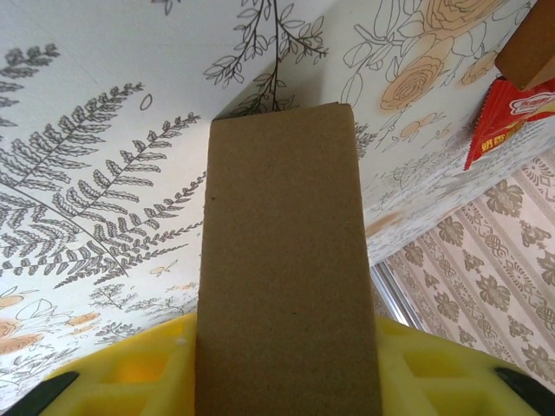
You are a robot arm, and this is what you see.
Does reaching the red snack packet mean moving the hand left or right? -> right
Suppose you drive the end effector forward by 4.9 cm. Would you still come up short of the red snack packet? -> yep
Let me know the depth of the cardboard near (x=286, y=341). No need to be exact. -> approximately 7 cm
